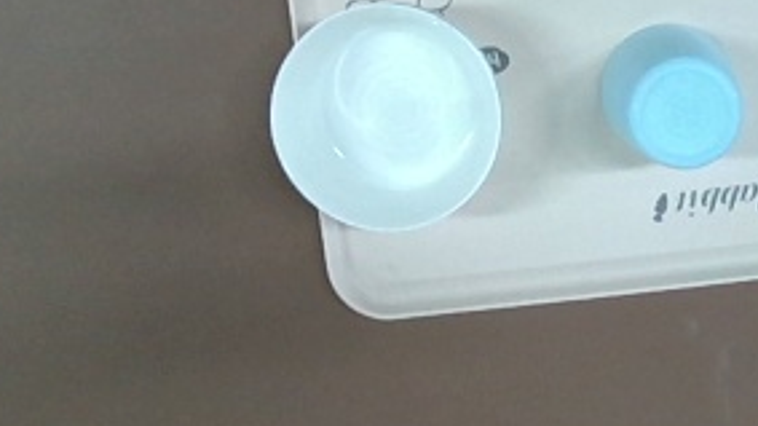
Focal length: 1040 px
Input: Let me know the depth of the light blue cup at column 668, row 87. Measure in centimeters.
Output: 50.3 centimeters, roughly.
Input: Please report the distance between the lens and the white bowl at column 384, row 92. Measure in centimeters.
Output: 57.3 centimeters.
Input: Planning a pinch grasp on the white bowl at column 384, row 92: how wide is it? Measure in centimeters.
Output: It measures about 11.8 centimeters.
